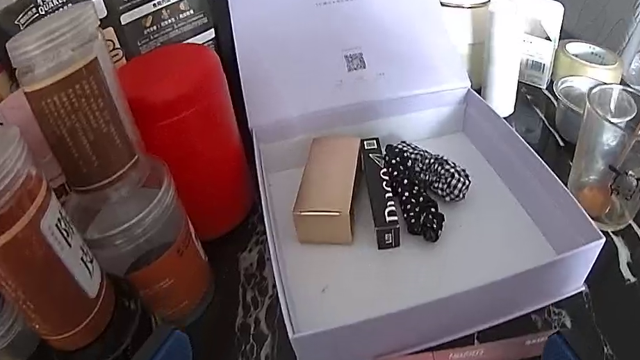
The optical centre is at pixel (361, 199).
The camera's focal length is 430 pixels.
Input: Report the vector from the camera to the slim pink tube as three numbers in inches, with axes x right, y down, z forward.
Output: (2.6, 3.8, 10.2)
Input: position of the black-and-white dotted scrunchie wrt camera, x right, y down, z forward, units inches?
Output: (2.3, -0.9, 14.6)
